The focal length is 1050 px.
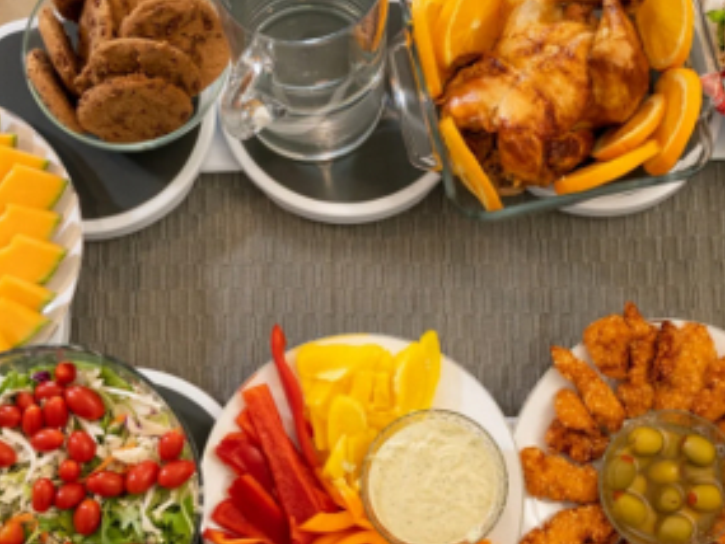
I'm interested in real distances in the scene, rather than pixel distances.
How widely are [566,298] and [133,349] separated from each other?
1.86 feet

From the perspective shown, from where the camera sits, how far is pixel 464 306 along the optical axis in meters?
1.38

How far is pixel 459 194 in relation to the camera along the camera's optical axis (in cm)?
124

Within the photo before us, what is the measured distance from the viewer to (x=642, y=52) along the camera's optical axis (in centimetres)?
119

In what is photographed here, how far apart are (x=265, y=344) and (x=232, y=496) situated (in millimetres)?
231

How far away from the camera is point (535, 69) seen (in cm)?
117

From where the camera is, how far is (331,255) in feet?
4.61

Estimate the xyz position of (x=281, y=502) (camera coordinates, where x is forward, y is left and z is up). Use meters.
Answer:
(1.21, 0.09, -0.27)

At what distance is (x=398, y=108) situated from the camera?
4.40ft

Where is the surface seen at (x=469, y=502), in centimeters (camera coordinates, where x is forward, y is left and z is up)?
(118, -12, -26)

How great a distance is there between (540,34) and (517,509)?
56 cm

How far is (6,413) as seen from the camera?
120cm

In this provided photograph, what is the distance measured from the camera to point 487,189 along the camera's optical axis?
3.87ft

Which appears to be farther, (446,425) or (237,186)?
(237,186)

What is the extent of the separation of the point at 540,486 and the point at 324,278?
401 millimetres

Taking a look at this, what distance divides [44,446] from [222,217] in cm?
39

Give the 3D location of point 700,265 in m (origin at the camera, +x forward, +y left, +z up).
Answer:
(1.38, -0.46, 0.01)

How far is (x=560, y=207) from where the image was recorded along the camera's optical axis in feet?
4.40

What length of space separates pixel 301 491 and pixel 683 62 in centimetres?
66

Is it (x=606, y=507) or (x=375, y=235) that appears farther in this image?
(x=375, y=235)
